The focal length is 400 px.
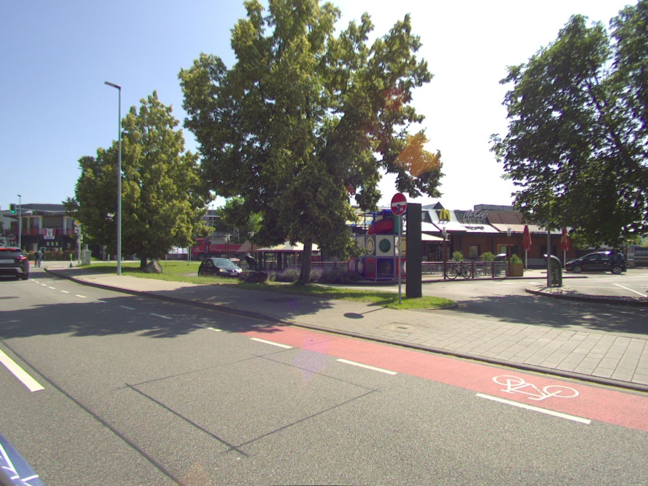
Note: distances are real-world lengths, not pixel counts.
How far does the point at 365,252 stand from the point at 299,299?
246 centimetres

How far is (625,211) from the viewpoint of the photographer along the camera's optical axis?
13.5 meters

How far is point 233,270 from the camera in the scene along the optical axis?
2531cm

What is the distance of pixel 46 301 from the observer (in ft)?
38.7

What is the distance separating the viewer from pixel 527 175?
15611 mm

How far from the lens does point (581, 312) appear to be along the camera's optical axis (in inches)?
420

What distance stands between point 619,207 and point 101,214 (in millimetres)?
29883

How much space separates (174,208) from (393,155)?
674 inches

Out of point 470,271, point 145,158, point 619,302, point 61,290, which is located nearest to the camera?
point 619,302

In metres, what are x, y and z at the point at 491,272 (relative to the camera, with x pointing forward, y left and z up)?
(24.54, -10.06, -1.72)

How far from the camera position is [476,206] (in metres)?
41.9

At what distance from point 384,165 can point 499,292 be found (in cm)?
706

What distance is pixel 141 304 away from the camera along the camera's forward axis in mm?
11351

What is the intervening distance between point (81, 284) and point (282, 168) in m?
13.1

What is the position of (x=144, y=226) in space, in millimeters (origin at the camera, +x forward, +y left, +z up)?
(25409, 11389, 1008)

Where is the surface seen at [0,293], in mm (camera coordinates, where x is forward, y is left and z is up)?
(13853, 11242, -1718)

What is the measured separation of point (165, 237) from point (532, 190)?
23.4m

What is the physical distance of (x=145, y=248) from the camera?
2735 cm

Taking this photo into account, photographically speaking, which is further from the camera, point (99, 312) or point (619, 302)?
point (619, 302)

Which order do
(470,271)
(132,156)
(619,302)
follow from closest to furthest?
1. (619,302)
2. (470,271)
3. (132,156)

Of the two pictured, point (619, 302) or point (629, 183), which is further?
point (629, 183)

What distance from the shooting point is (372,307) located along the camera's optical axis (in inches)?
398

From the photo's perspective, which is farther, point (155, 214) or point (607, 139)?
point (155, 214)
